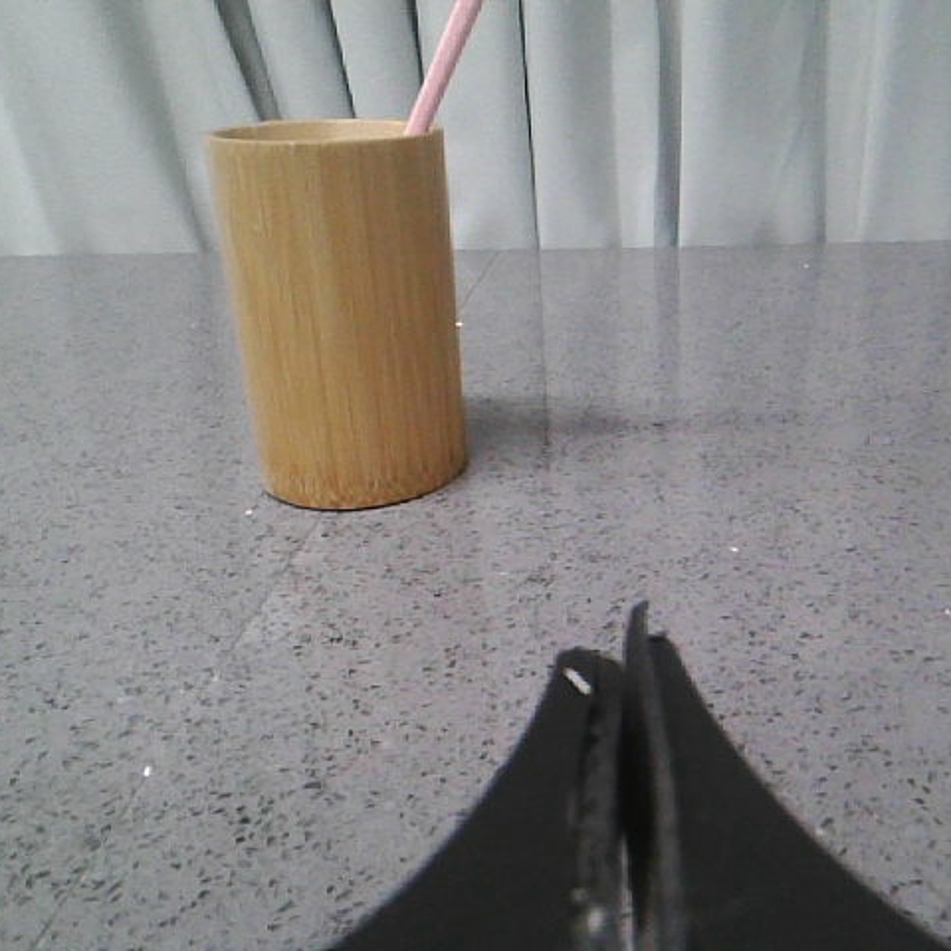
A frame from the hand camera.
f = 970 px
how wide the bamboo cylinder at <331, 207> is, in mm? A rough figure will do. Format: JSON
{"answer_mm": 77}

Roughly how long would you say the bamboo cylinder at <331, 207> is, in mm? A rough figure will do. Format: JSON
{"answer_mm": 151}

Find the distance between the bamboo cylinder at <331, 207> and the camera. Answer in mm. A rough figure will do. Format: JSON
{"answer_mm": 319}

